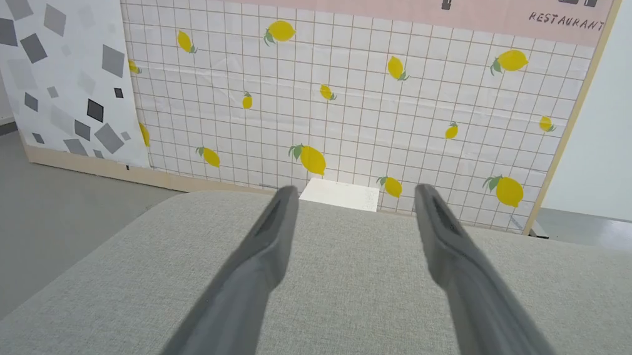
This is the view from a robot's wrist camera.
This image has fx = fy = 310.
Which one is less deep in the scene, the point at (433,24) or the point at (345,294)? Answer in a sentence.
From the camera's viewpoint, the closer of the point at (433,24) and the point at (345,294) is the point at (345,294).

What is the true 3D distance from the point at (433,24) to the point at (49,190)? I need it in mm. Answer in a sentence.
Measured in 3D, the distance from the point at (433,24) to the point at (49,190) is 1365 millimeters.

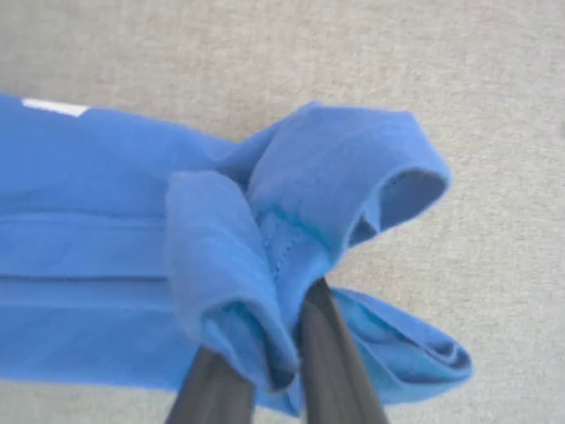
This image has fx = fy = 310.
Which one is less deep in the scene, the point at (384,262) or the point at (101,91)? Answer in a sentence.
From the camera's viewpoint, the closer of the point at (384,262) and the point at (101,91) is the point at (101,91).

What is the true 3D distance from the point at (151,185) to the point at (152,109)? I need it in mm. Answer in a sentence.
Measured in 3D, the distance from the point at (151,185) to the point at (152,109) is 36 millimeters.

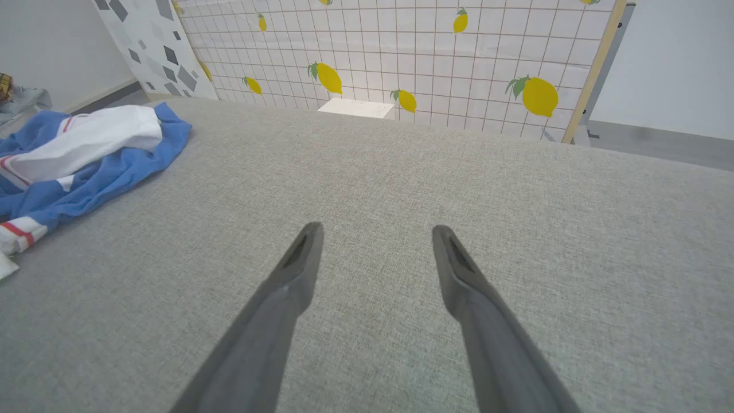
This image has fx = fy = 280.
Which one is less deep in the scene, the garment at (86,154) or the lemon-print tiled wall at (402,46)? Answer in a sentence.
From the camera's viewpoint, the closer of the garment at (86,154) and the lemon-print tiled wall at (402,46) is the garment.

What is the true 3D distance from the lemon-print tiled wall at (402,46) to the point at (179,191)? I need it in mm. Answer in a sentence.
Measured in 3D, the distance from the lemon-print tiled wall at (402,46) to the point at (179,191) is 680 millimeters.

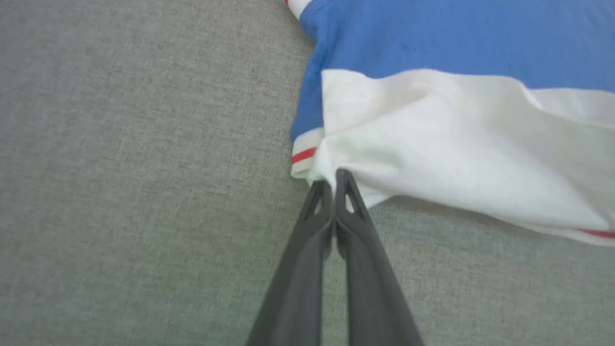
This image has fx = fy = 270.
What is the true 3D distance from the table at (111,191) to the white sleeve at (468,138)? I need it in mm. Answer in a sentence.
Measured in 3D, the distance from the table at (111,191) to the white sleeve at (468,138) is 163 millimeters.

